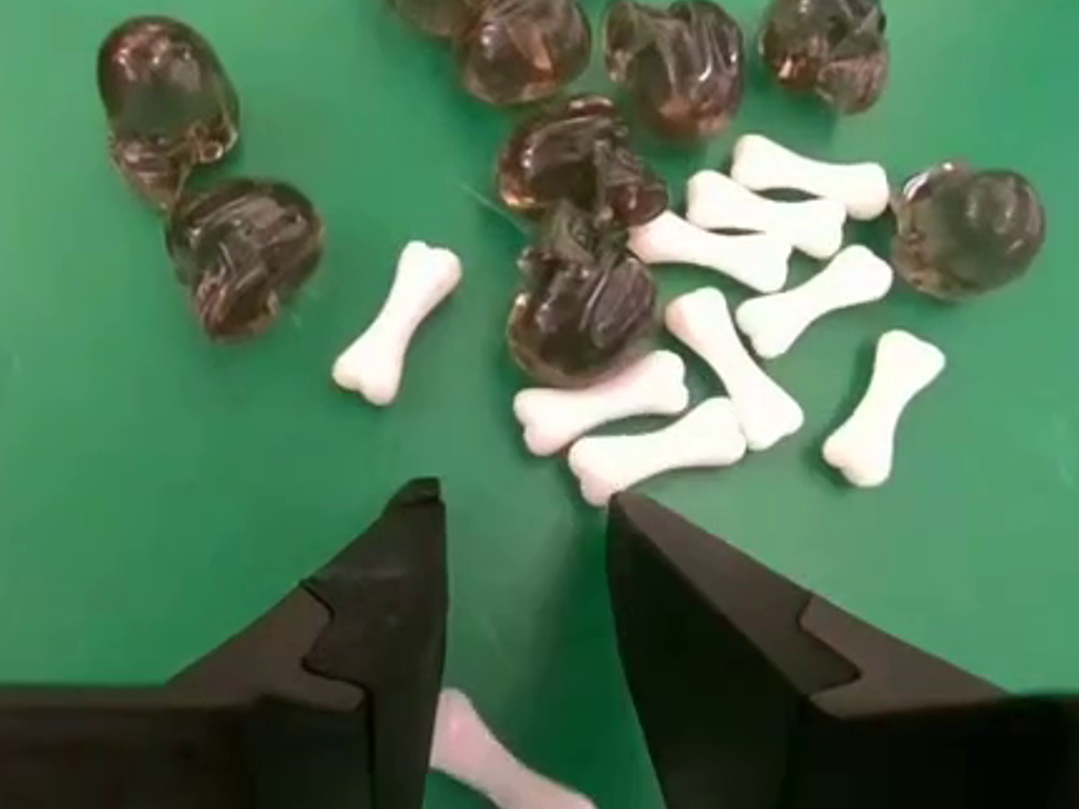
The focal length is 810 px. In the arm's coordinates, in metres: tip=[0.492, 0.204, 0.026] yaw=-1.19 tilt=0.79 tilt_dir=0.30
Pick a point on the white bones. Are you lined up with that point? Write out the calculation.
White bones: at (652, 394)
Where the gripper would land if lowered vertically: (520, 537)
Gap right in the picture: about 0.019 m
Gap up in the picture: about 0.019 m
Picture right, in the arm's axes = (cos(yaw), sin(yaw)) = (cos(-1.19), sin(-1.19)) = (0.372, -0.928)
Picture up, in the arm's axes = (-sin(yaw), cos(yaw)) = (0.928, 0.372)
Move = gap right * picture right + gap up * picture up = 0.019 * (0.372, -0.928) + 0.019 * (0.928, 0.372) = (0.025, -0.011) m
New position = tip + move = (0.492, 0.204) + (0.025, -0.011) = (0.517, 0.193) m
Distance to move = sqrt(0.025^2 + (-0.011)^2) = 0.027 m
Lined up (within 0.02 m)? 0.027 >= 0.02, so no
